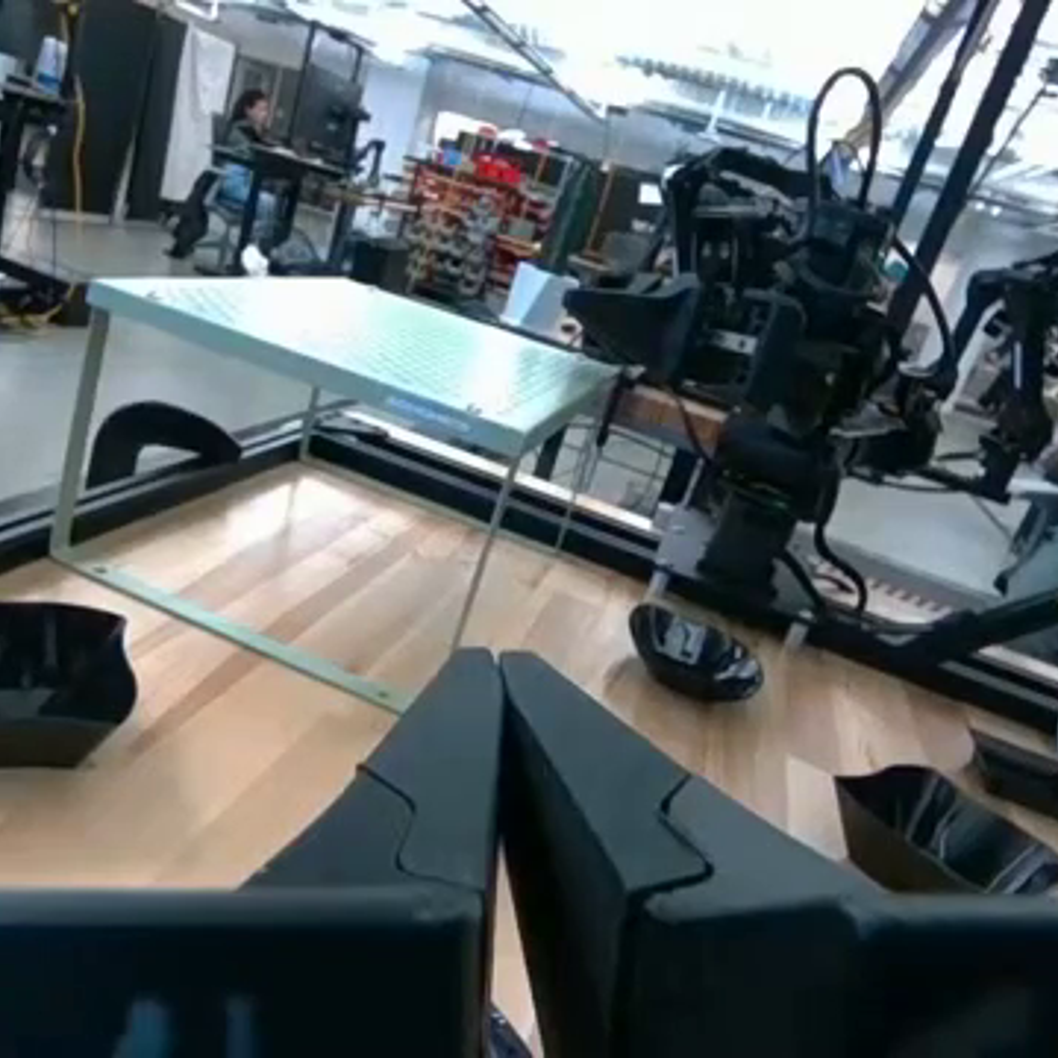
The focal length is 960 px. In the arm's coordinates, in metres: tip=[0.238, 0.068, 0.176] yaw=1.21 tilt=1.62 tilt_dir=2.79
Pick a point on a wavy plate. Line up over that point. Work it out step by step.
Wavy plate: pixel (4, 683)
Spot straight below the gripper: below the picture
Error right in the picture ≈ -0.144 m
Error up in the picture ≈ 0.262 m
Picture right, in the arm's axes = (cos(yaw), sin(yaw)) = (cos(1.21), sin(1.21)) = (0.353, 0.936)
Picture up, in the arm's axes = (-sin(yaw), cos(yaw)) = (-0.936, 0.353)
Move = error right × picture right + error up × picture up = -0.144 × (0.353, 0.936) + 0.262 × (-0.936, 0.353) = (-0.296, -0.042) m
Goal = tip + move = (0.238, 0.068) + (-0.296, -0.042) = (-0.058, 0.026) m
Distance to move = √((-0.296)² + (-0.042)²) = 0.299 m
Lined up before moving (within 0.02 m)? 0.299 ≥ 0.02, so no
